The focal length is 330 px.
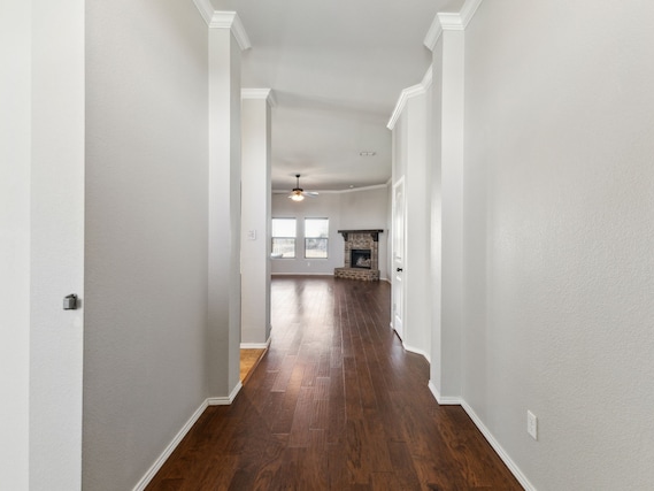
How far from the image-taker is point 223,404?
96.8 inches

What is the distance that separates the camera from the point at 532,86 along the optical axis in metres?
1.55

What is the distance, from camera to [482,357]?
82.3 inches

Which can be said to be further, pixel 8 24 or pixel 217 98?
pixel 217 98

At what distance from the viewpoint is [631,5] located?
1.02 m

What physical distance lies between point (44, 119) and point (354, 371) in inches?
108

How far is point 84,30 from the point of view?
1.26 m

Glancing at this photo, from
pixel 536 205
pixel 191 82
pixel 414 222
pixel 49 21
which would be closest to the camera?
pixel 49 21

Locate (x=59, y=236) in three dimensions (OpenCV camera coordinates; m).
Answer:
(-0.98, -0.03, 1.25)

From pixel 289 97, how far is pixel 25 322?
3317 millimetres

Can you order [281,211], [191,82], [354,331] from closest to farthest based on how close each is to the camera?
[191,82]
[354,331]
[281,211]

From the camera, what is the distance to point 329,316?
17.5 ft

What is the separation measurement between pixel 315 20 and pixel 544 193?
6.77 feet

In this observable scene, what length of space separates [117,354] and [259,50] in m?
2.63

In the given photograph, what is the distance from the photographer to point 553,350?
1.39 meters

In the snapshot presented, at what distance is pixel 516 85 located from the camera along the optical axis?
1703 mm

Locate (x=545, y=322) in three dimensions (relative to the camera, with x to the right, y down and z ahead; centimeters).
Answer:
(98, 34, 145)

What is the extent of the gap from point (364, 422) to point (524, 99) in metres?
2.12

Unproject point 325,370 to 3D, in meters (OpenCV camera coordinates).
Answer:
(0.00, 1.16, 3.07)

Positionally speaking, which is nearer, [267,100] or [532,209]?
[532,209]

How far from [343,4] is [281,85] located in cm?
138

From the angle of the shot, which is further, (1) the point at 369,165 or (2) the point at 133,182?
(1) the point at 369,165

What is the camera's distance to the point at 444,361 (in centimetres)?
244
